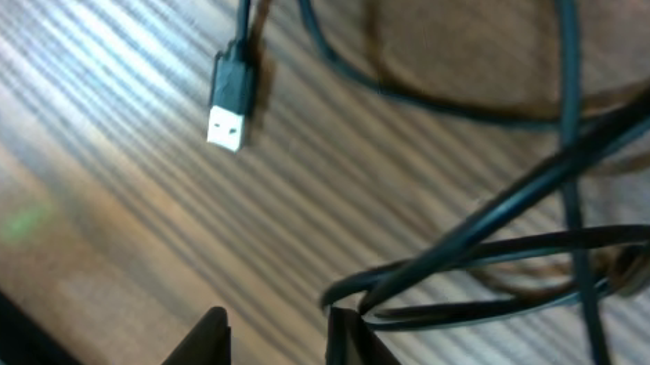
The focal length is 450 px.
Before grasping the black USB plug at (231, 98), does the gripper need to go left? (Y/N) Y
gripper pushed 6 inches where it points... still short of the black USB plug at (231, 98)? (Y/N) N
